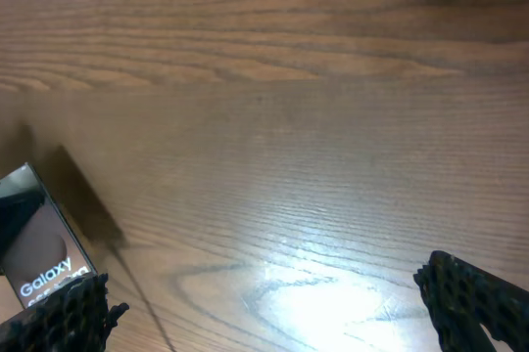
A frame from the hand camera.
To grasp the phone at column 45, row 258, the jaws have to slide left.
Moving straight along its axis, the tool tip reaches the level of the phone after 20.1 centimeters.
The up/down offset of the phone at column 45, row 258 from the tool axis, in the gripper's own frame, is 15.5 centimeters down.
